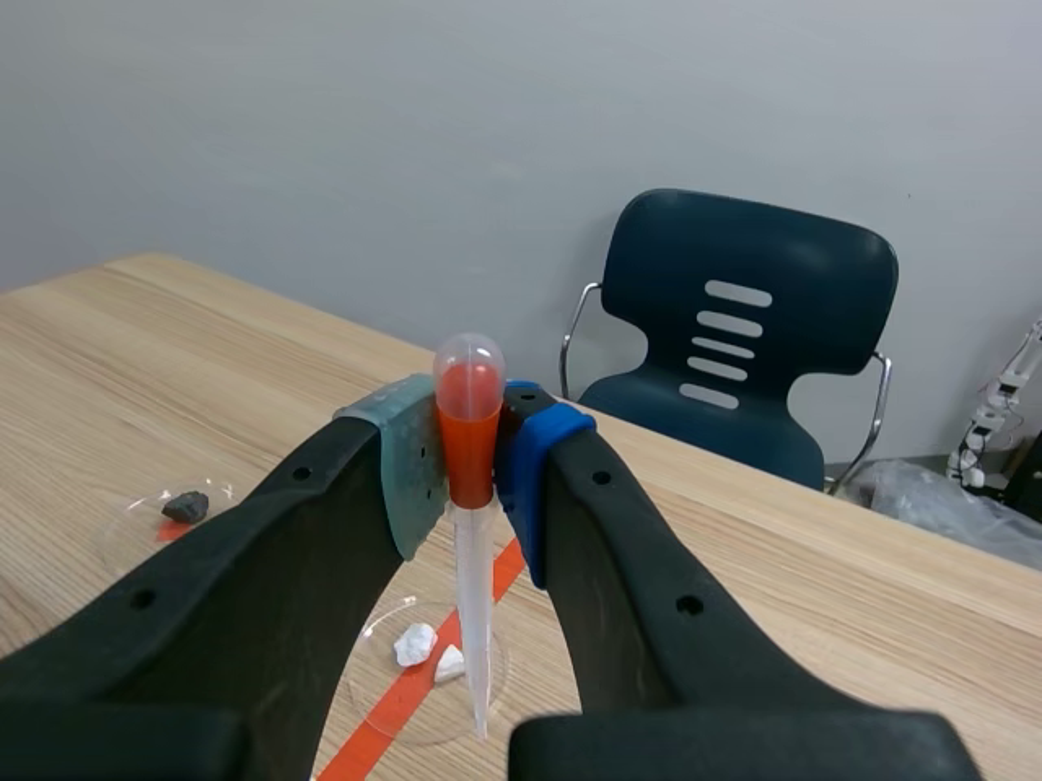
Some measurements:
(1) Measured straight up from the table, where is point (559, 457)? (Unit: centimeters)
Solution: Approximately 28.2 centimetres.
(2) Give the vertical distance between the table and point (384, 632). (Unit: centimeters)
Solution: Approximately 0.0 centimetres.
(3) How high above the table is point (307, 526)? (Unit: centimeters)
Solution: Approximately 28.0 centimetres.
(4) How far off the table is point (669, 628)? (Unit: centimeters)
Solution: Approximately 28.8 centimetres.
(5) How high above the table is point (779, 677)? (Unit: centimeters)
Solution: Approximately 29.0 centimetres.
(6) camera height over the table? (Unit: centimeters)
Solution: Approximately 33.8 centimetres.
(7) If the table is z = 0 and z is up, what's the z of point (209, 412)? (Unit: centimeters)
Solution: Approximately 0.0 centimetres.
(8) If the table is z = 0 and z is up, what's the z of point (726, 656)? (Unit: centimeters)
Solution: Approximately 28.9 centimetres.
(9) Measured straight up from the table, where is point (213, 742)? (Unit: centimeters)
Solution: Approximately 29.2 centimetres.
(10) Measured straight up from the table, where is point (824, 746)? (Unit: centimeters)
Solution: Approximately 29.6 centimetres.
